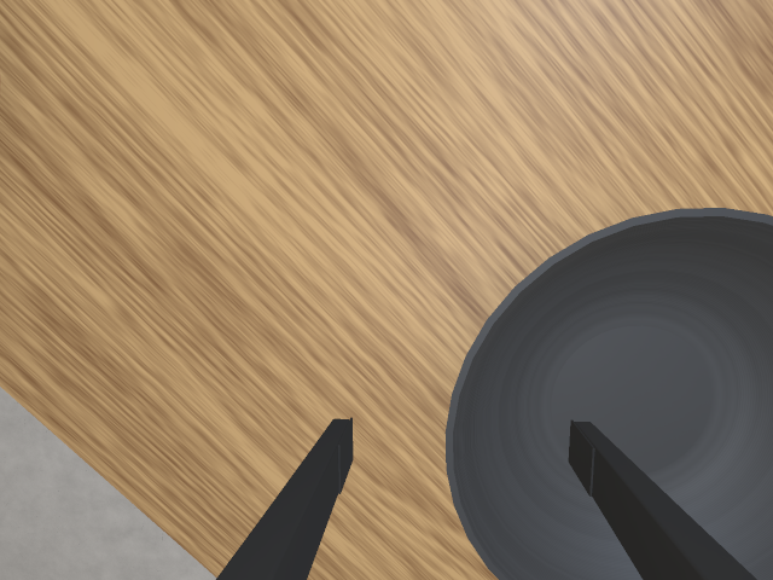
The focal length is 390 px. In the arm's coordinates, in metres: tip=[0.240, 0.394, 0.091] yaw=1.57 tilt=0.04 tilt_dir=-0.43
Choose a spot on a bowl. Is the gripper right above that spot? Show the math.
Bowl: at (693, 394)
Where the gripper would land: (457, 403)
Gap right in the picture ~ 0.119 m
Gap up in the picture ~ -0.011 m (as if seen from straight overhead; perspective puts the point's pixel above the landing spot)
Picture right, in the arm's axes = (cos(yaw), sin(yaw)) = (cos(1.57), sin(1.57)) = (0.001, 1.000)
Picture up, in the arm's axes = (-sin(yaw), cos(yaw)) = (-1.000, 0.001)
Move = gap right * picture right + gap up * picture up = 0.119 * (0.001, 1.000) + (-0.011) * (-1.000, 0.001) = (0.011, 0.119) m
Goal = tip + move = (0.240, 0.394) + (0.011, 0.119) = (0.251, 0.513) m
Distance to move = sqrt(0.011**2 + 0.119**2) = 0.120 m
Lined up (within 0.02 m)? 0.120 >= 0.02, so no
